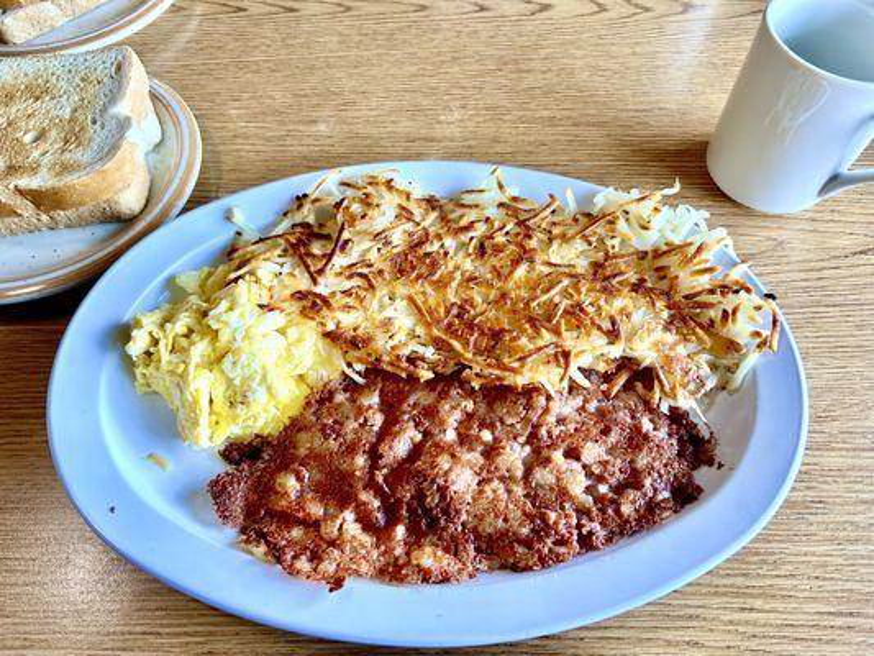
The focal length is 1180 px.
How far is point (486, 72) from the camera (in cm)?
66.9
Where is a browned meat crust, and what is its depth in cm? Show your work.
Position in the image: (456, 479)
Endpoints: (215, 499), (712, 460)
Apparent size = √((712 − 215)² + (499 − 460)²) = 499 px
Real size ≈ 20.3 cm
Depth = focal length × real size / apparent size = 1180 × 20.3 / 499 = 48.0 cm
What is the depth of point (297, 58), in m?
0.67
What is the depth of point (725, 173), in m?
0.60
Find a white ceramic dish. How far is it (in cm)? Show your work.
Position in the image: (376, 609)
Endpoints: (48, 419), (763, 523)
Apparent size = √((763 − 48)² + (523 − 419)²) = 723 px
Real size ≈ 28.6 cm
Depth = focal length × real size / apparent size = 1180 × 28.6 / 723 = 46.7 cm
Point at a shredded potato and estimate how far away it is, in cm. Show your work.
Position in the image: (512, 289)
Endpoints: (232, 250), (778, 318)
Apparent size = √((778 − 232)² + (318 − 250)²) = 550 px
Real size ≈ 23.8 cm
Depth = focal length × real size / apparent size = 1180 × 23.8 / 550 = 51.1 cm
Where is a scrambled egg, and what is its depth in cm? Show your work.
Position in the image: (228, 358)
Endpoints: (132, 338), (336, 374)
Apparent size = √((336 − 132)² + (374 − 338)²) = 207 px
Real size ≈ 8.7 cm
Depth = focal length × real size / apparent size = 1180 × 8.7 / 207 = 49.6 cm
